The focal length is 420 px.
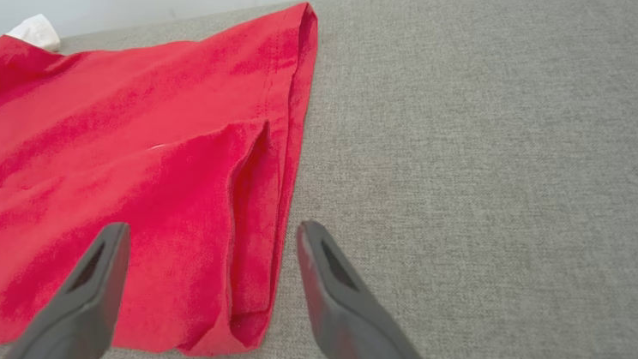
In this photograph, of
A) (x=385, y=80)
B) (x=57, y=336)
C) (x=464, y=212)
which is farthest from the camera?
(x=385, y=80)

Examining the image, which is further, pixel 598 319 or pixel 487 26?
pixel 487 26

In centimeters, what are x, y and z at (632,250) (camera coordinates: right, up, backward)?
(10.7, -2.5, -16.8)

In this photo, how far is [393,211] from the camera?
18.2 centimetres

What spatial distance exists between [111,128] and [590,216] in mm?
225

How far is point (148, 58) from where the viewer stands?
26.9cm

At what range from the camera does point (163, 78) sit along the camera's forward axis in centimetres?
24.2

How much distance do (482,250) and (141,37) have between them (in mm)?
288

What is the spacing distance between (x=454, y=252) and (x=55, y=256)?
0.515ft

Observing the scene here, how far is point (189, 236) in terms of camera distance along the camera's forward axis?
6.57 inches

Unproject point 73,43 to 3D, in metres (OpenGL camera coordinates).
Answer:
(-0.214, 0.122, -0.338)

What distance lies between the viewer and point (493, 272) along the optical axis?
0.16 m

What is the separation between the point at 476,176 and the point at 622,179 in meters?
0.05

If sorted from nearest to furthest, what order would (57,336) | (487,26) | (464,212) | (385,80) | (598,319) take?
(57,336) → (598,319) → (464,212) → (385,80) → (487,26)

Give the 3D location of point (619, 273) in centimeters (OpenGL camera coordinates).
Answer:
(9.9, -3.2, -16.3)

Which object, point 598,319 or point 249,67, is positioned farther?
point 249,67

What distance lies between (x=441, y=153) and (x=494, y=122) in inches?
1.21

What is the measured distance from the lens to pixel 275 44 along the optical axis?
9.81 inches

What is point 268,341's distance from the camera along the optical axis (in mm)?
150

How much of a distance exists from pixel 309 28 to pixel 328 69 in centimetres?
3.6

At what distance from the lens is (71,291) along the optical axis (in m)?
0.07

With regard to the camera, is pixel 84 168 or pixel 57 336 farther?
pixel 84 168

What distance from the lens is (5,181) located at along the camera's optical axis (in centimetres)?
20.0
